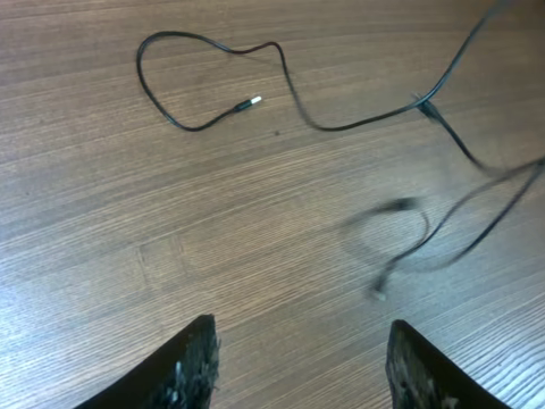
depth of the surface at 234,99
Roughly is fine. 41 centimetres.
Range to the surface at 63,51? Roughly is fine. 38 centimetres.
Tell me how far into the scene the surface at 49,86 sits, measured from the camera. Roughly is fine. 37 centimetres.
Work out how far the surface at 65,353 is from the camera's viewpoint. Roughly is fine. 32 centimetres.
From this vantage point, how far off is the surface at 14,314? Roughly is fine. 32 centimetres.
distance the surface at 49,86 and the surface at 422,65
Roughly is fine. 44 centimetres.
